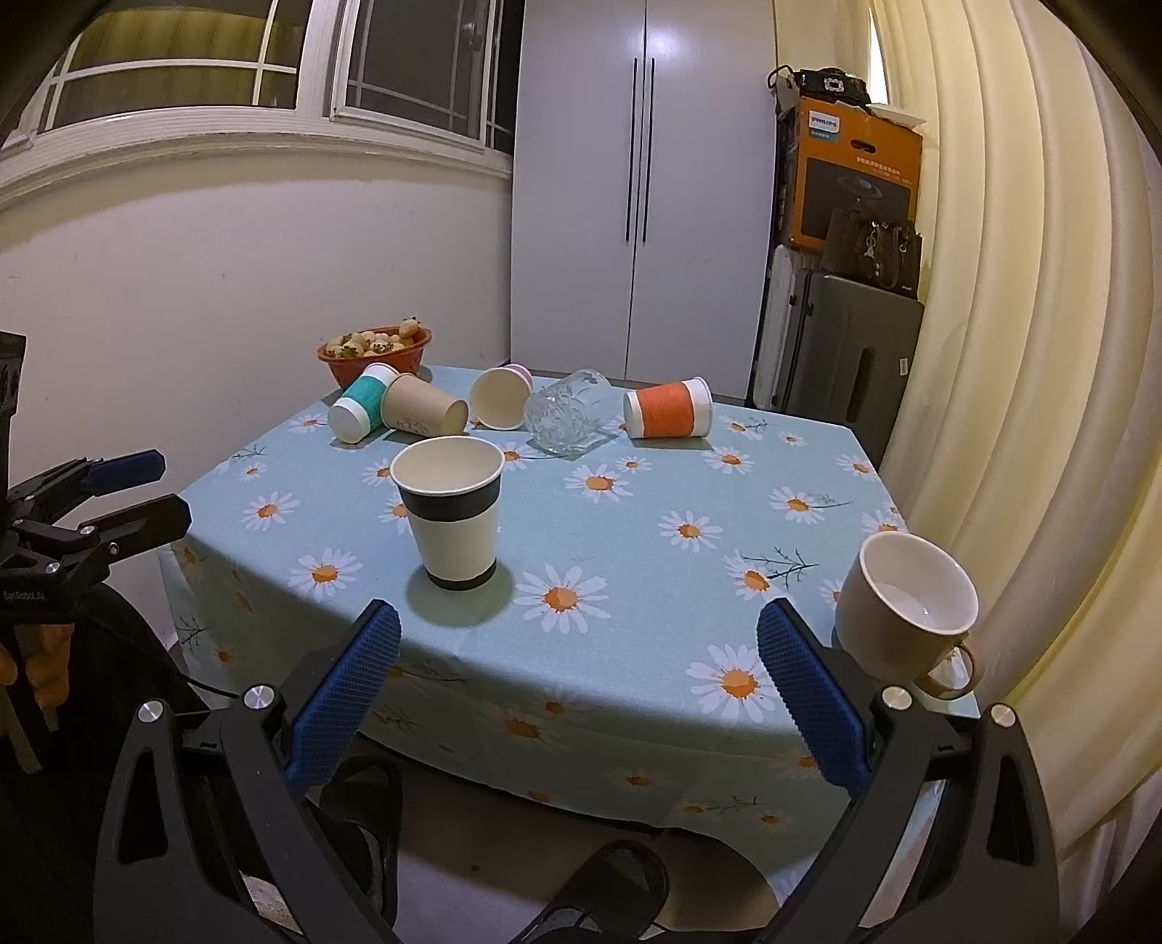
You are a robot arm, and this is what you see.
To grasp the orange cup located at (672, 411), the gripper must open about 6.1cm.
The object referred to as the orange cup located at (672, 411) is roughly 10.0cm long.
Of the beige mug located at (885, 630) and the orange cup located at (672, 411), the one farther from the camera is the orange cup.
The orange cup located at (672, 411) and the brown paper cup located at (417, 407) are 28.2cm apart.
